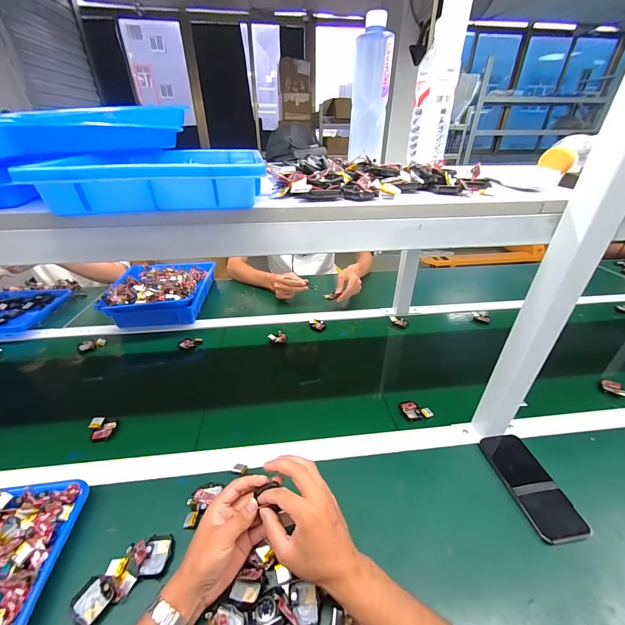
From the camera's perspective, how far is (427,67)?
19.25 inches

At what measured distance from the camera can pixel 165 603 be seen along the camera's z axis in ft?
1.014

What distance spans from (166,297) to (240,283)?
1.081ft

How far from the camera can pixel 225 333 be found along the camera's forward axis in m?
0.829

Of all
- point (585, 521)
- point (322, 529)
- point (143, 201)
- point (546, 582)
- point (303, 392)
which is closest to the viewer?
point (143, 201)

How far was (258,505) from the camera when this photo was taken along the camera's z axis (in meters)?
0.367

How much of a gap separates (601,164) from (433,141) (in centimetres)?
28.0

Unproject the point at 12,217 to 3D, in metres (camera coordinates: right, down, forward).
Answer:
(-0.293, -0.093, 0.284)

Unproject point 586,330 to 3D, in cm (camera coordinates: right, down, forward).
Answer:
(136.3, 9.0, 144.5)

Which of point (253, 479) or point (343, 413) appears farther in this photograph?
point (343, 413)

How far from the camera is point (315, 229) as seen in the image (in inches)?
13.25

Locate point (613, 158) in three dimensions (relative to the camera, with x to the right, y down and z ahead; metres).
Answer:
(0.313, -0.160, 0.303)

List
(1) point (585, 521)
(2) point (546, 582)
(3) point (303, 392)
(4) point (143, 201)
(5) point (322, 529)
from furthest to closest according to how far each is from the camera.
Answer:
(3) point (303, 392)
(1) point (585, 521)
(2) point (546, 582)
(5) point (322, 529)
(4) point (143, 201)

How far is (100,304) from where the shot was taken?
0.763m

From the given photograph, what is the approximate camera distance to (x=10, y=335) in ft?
2.549

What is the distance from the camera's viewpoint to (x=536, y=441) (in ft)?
1.811

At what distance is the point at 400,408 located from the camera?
59.1 cm

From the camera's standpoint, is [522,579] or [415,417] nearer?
[522,579]

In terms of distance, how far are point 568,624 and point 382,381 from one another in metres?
0.712

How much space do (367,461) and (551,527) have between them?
0.865 ft

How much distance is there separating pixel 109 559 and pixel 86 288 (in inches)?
36.76

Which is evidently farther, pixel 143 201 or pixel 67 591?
pixel 67 591

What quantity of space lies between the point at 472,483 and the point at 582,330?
1.499m
